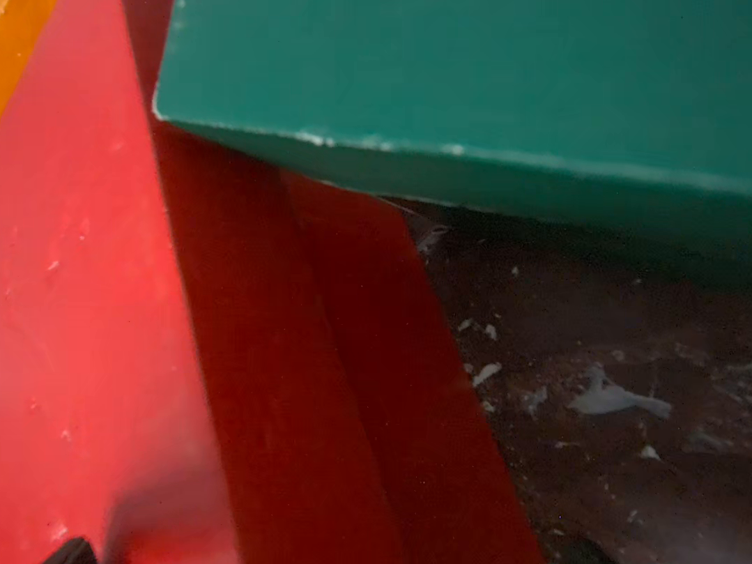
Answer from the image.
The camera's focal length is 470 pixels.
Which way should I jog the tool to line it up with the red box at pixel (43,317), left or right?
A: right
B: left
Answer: B: left
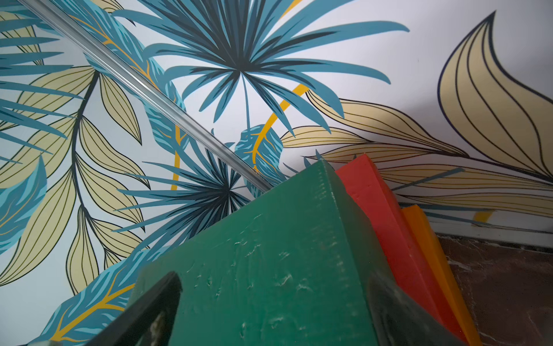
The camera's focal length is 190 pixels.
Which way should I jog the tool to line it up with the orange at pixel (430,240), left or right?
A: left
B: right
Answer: B: right
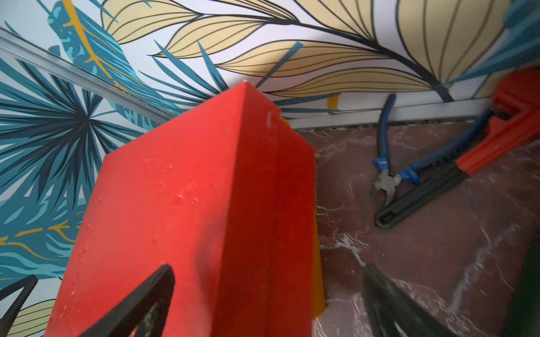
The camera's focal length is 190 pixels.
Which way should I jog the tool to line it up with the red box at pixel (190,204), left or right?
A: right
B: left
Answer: B: left
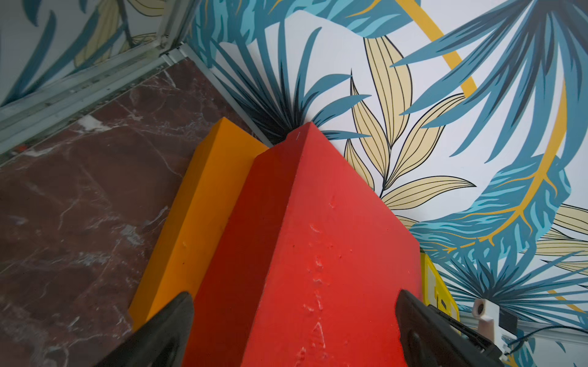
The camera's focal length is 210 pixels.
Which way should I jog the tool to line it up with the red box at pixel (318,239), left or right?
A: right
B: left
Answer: A: right
